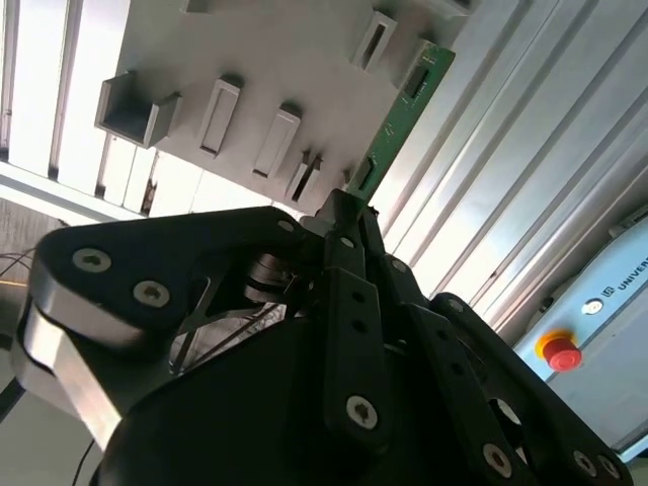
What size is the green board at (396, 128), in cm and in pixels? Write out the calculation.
Real span ≈ 6.2 cm
Edges: (362, 197), (439, 47)
Span in pixels = √((439 - 362)² + (197 - 47)²) = 169 px
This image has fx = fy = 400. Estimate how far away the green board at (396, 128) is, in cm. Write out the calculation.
Distance = focal length · real span / span in pixels = 400 · 6.2 / 169 = 14.7 cm
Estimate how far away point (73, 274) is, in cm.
7.0
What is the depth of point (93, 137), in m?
0.32
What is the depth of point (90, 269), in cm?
7.2
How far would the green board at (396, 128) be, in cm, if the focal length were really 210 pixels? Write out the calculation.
Distance = focal length · real span / span in pixels = 210 · 6.2 / 169 = 7.7 cm
